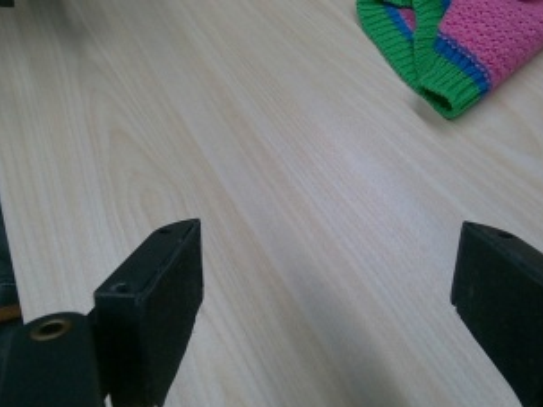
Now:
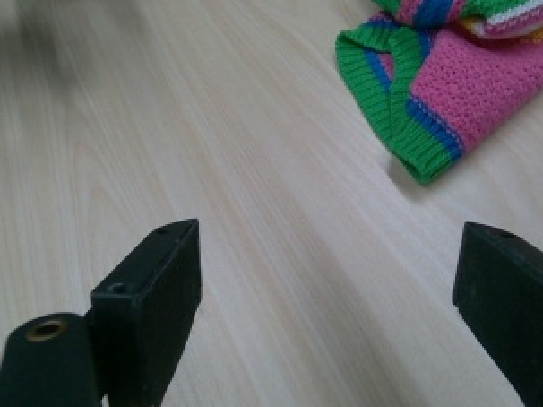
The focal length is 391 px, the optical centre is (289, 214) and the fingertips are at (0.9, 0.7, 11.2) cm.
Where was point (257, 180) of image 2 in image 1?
[285, 119]
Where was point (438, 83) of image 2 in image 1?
[466, 21]
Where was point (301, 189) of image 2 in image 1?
[332, 126]
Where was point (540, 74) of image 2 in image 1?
out of view
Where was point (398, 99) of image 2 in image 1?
[422, 45]
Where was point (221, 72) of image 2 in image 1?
[240, 26]
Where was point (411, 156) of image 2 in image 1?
[442, 89]
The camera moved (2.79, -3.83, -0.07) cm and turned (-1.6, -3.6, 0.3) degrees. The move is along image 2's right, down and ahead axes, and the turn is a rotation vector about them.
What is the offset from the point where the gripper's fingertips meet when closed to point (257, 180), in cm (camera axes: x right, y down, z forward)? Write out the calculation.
Match in image 1: (285, 119)
Lens distortion: small
Corrected for the turn = (285, 119) rotated by (1.6, 3.6, -0.3) degrees = (309, 107)
Shift in y = 107 - 180 = -73 px
Pixels from centre = 107 - 214 = -107 px
Depth = (focal length · move down - pixels from centre · move ahead) / shift = (391 · (-3.83) - (-107) · (-0.07)) / (-73) = (-1497.53 - 7.49) / (-73) = -1505.02 / (-73) = 20.6 cm
Right of the camera = (x - centre x) · depth / focal length = (257 - 289) · 20.6 / 391 = -1.7 cm
Down from the camera = (y - centre y) · depth / focal length = (180 - 214) · 20.6 / 391 = -1.8 cm
From the fingertips = (right, down, depth) - fingertips = (-1.7, -1.8, 20.6) - (0.9, 0.7, 11.2) = (-2.6, -2.5, 9.4) cm
Is that point where the fingertips would close? no
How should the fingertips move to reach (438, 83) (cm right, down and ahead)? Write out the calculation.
Match in image 1: (466, 21)
Lens distortion: small
Corrected for the turn = (466, 21) rotated by (1.6, 3.6, -0.3) degrees = (498, 0)
Shift in y = 0 - 83 = -83 px
Pixels from centre = 0 - 214 = -214 px
Depth = (focal length · move down - pixels from centre · move ahead) / shift = (391 · (-3.83) - (-214) · (-0.07)) / (-83) = (-1497.53 - 14.98) / (-83) = -1512.51 / (-83) = 18.2 cm
Right of the camera = (x - centre x) · depth / focal length = (438 - 289) · 18.2 / 391 = 6.9 cm
Down from the camera = (y - centre y) · depth / focal length = (83 - 214) · 18.2 / 391 = -6.1 cm
From the fingertips = (right, down, depth) - fingertips = (6.9, -6.1, 18.2) - (0.9, 0.7, 11.2) = (6.0, -6.8, 7.0) cm
Is that point where the fingertips would close? no
